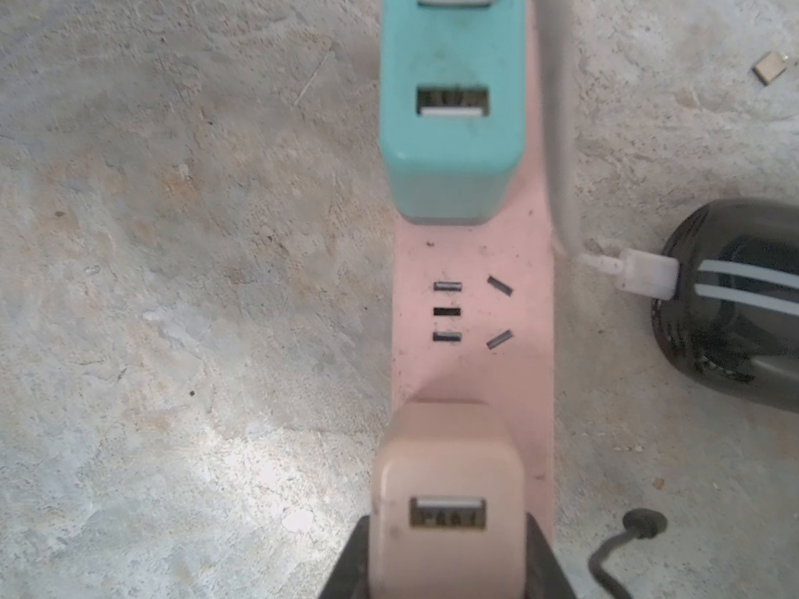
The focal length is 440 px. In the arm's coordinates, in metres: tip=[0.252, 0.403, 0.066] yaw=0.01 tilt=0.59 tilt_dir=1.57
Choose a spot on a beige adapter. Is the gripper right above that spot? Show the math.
Beige adapter: at (477, 576)
Spot straight below the gripper: (445, 533)
Error right in the image ~ 0.005 m
Error up in the image ~ 0.004 m
Image right, in the arm's axes = (cos(yaw), sin(yaw)) = (cos(0.01), sin(0.01)) = (1.000, 0.010)
Image up, in the arm's axes = (-sin(yaw), cos(yaw)) = (-0.010, 1.000)
Move = error right * image right + error up * image up = 0.005 * (1.000, 0.010) + 0.004 * (-0.010, 1.000) = (0.005, 0.004) m
New position = tip + move = (0.252, 0.403) + (0.005, 0.004) = (0.257, 0.407) m
Distance to move = sqrt(0.005**2 + 0.004**2) = 0.006 m
Lined up (within 0.02 m)? 0.006 < 0.02, so yes
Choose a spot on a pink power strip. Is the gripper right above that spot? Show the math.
Pink power strip: at (494, 259)
Spot straight below the gripper: (445, 533)
Error right in the image ~ 0.012 m
Error up in the image ~ 0.057 m
Image right, in the arm's axes = (cos(yaw), sin(yaw)) = (cos(0.01), sin(0.01)) = (1.000, 0.010)
Image up, in the arm's axes = (-sin(yaw), cos(yaw)) = (-0.010, 1.000)
Move = error right * image right + error up * image up = 0.012 * (1.000, 0.010) + 0.057 * (-0.010, 1.000) = (0.011, 0.057) m
New position = tip + move = (0.252, 0.403) + (0.011, 0.057) = (0.263, 0.460) m
Distance to move = sqrt(0.011**2 + 0.057**2) = 0.058 m
Lined up (within 0.02 m)? 0.058 >= 0.02, so no
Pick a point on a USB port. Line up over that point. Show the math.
USB port: at (442, 102)
Spot straight below the gripper: (445, 533)
Error right in the image ~ -0.001 m
Error up in the image ~ 0.077 m
Image right, in the arm's axes = (cos(yaw), sin(yaw)) = (cos(0.01), sin(0.01)) = (1.000, 0.010)
Image up, in the arm's axes = (-sin(yaw), cos(yaw)) = (-0.010, 1.000)
Move = error right * image right + error up * image up = -0.001 * (1.000, 0.010) + 0.077 * (-0.010, 1.000) = (-0.002, 0.077) m
New position = tip + move = (0.252, 0.403) + (-0.002, 0.077) = (0.250, 0.480) m
Distance to move = sqrt((-0.002)**2 + 0.077**2) = 0.077 m
Lined up to begin with (within 0.02 m)? 0.077 >= 0.02, so no
